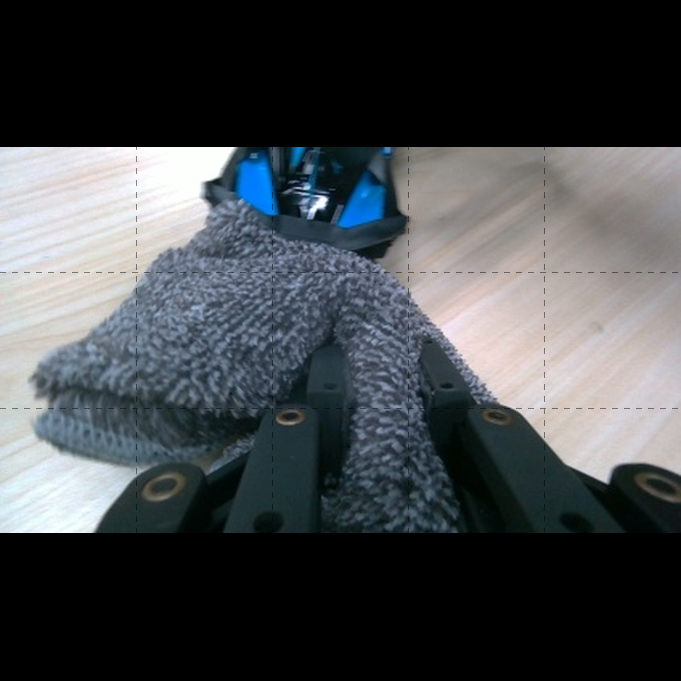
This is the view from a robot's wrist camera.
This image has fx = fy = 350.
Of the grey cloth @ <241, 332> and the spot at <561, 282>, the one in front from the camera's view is the grey cloth @ <241, 332>.
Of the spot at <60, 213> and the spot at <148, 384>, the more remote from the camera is the spot at <60, 213>.
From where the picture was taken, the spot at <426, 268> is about 0.156 m away.
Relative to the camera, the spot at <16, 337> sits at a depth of 0.118 m.
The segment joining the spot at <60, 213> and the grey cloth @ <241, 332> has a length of 0.123 m.
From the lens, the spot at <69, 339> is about 0.120 m away.
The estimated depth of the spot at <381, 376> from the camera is 0.077 m.
